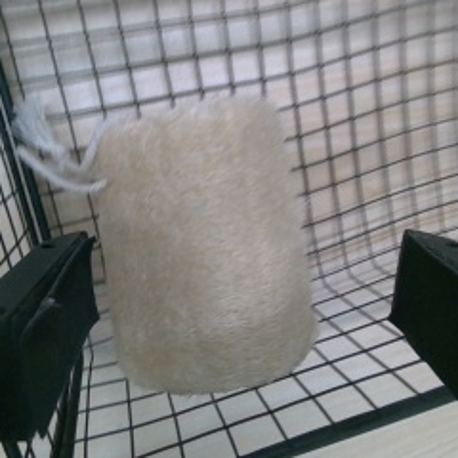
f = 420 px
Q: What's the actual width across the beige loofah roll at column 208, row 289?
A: 5.7 cm
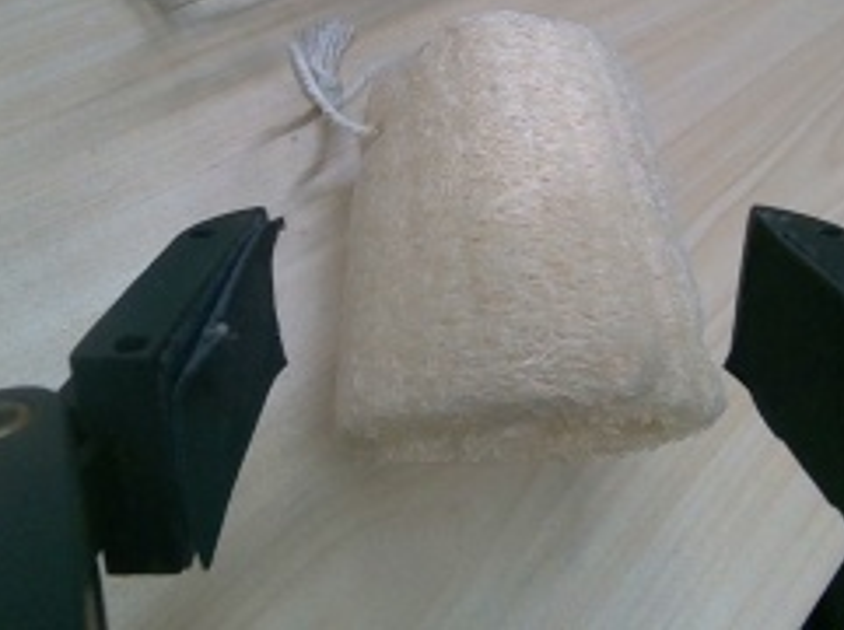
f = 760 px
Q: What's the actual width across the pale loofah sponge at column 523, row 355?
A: 5.8 cm
